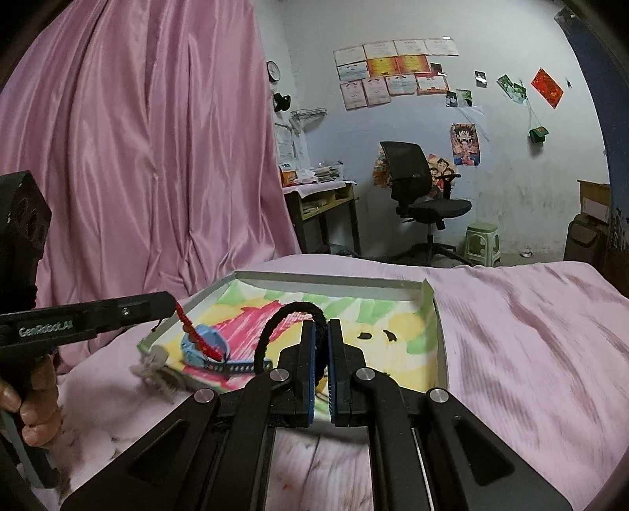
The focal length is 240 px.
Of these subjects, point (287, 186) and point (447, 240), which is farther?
point (447, 240)

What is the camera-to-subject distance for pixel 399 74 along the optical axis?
59.58 inches

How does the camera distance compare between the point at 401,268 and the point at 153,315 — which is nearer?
the point at 153,315

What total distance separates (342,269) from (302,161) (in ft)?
5.623

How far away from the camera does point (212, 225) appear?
35.99 inches

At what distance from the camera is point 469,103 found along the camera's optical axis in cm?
137.9

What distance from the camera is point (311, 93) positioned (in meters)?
1.850

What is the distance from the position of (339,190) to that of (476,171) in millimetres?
1191

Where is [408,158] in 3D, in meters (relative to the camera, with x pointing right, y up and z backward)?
(0.691, 0.803, -1.609)

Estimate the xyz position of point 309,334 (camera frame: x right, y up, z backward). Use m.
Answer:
(-0.003, -0.031, -0.104)

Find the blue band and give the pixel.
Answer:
(219,336)

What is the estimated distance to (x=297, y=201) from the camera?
3.407 feet

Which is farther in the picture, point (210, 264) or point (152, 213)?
point (210, 264)

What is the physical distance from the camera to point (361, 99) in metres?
1.728

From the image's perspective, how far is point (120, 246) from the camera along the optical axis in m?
0.456

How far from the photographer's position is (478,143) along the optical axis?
148.3 cm

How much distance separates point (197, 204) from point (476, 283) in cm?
97.7

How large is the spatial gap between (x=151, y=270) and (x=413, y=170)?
1.718 metres
